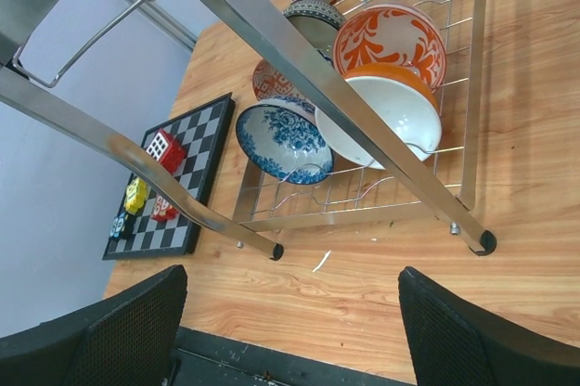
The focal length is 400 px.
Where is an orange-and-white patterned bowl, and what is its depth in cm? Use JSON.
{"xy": [388, 34], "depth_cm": 41.9}
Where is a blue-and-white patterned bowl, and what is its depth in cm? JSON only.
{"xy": [279, 138], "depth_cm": 49.3}
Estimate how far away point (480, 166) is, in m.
0.39
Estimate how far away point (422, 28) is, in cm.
39.4
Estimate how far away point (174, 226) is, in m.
0.69
